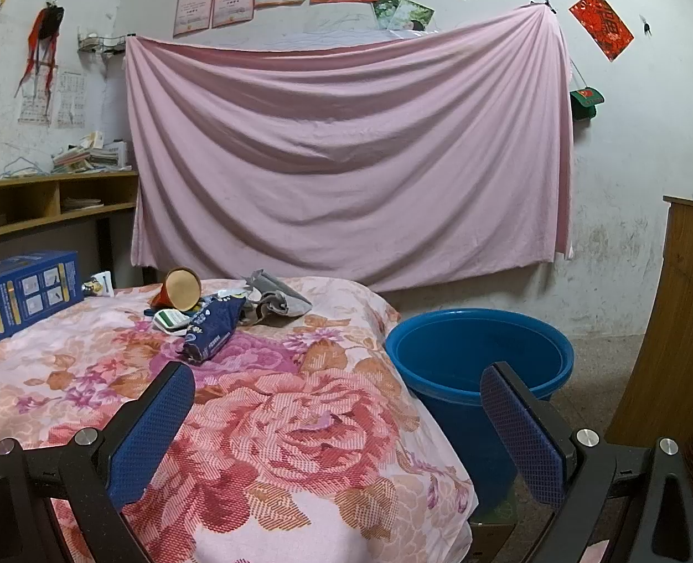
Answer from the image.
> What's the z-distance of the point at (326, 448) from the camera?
The depth is 18.0 cm.
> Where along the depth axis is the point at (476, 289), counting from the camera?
Close to 131.3 cm.
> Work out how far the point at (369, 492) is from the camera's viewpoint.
It's roughly 15.4 cm from the lens.
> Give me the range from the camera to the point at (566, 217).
Depth: 109.9 cm.
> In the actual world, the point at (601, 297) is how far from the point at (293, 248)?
141.2 cm
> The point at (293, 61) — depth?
It's roughly 105.8 cm from the lens.
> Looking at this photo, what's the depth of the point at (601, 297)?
127.6 cm from the camera.
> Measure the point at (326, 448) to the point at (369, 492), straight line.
roughly 3.8 cm
